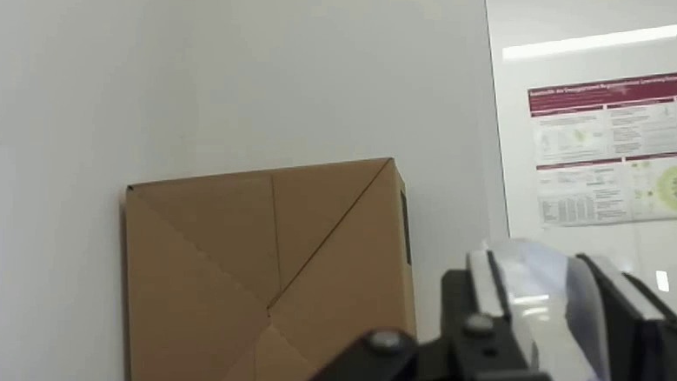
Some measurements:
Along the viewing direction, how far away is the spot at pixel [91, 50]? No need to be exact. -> 40 inches
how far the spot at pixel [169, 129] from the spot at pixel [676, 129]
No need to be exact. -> 66 inches
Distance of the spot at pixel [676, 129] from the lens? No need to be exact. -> 81 inches
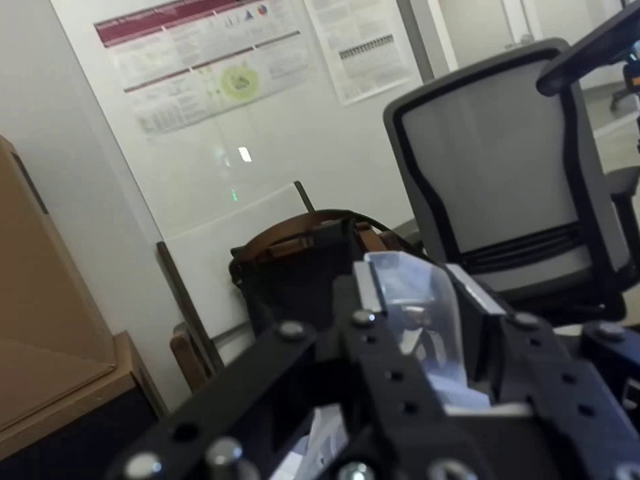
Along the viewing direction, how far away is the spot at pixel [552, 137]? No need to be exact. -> 40 inches
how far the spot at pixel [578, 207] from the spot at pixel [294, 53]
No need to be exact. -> 55 inches
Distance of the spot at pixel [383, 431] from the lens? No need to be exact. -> 3 inches
